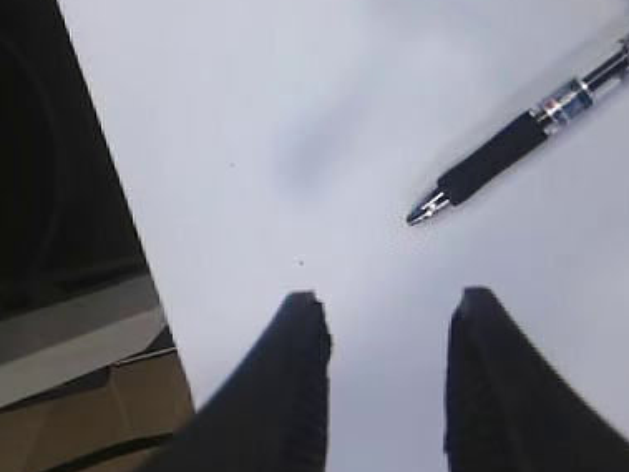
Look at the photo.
The spot at pixel (457, 261) is how far from the camera?
[A] 28 cm
[B] 8 cm
[C] 12 cm
[D] 19 cm
-> A
Quick one: depth of the spot at pixel (17, 196)?
[A] 96 cm
[B] 57 cm
-> B
How far would I have to move to get from the spot at pixel (165, 286) to the spot at pixel (510, 148) in a straight line?
[A] 13 cm
[B] 24 cm
[C] 46 cm
[D] 7 cm
-> A
Estimate the camera's range to the spot at pixel (196, 306).
[A] 12 cm
[B] 19 cm
[C] 30 cm
[D] 7 cm
-> C
Report the depth value at the spot at pixel (425, 321).
[A] 17 cm
[B] 29 cm
-> B
Give the 3D distance separating the spot at pixel (536, 17) and the spot at pixel (17, 196).
[A] 26 cm
[B] 41 cm
-> B
